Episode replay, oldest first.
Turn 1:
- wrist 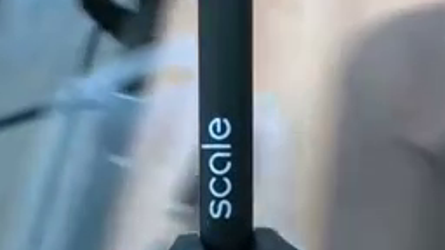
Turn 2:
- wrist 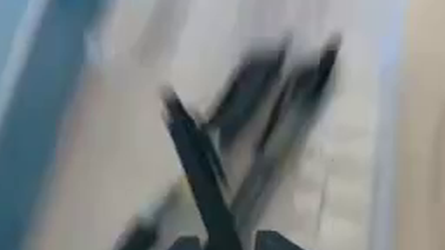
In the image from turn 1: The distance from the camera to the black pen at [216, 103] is 10 centimetres.
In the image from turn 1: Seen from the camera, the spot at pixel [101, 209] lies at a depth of 38 centimetres.
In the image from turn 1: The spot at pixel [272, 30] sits 40 centimetres from the camera.
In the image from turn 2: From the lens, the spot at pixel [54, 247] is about 23 centimetres away.
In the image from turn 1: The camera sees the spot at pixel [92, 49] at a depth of 219 centimetres.
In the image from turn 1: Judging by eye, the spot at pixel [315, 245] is 29 centimetres from the camera.
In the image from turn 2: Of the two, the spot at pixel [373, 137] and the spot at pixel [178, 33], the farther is the spot at pixel [178, 33].
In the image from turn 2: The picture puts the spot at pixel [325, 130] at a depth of 22 centimetres.
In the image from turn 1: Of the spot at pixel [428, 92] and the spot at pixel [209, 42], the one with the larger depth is the spot at pixel [428, 92].
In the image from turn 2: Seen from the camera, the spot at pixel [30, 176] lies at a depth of 24 centimetres.
